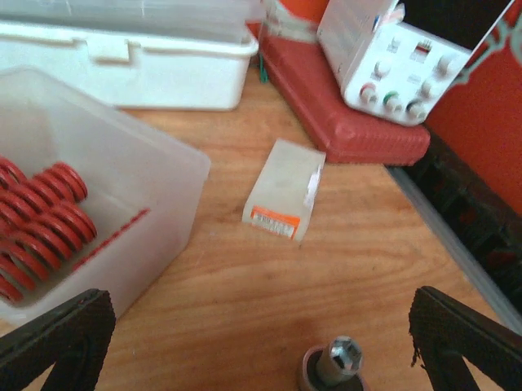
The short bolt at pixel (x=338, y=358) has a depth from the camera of 14.9 centimeters.
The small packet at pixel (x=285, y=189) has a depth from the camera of 24.6 centimeters.
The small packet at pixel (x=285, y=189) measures 4.6 centimeters across.
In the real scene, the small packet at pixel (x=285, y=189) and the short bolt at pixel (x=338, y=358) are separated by 12.8 centimeters, point to point.
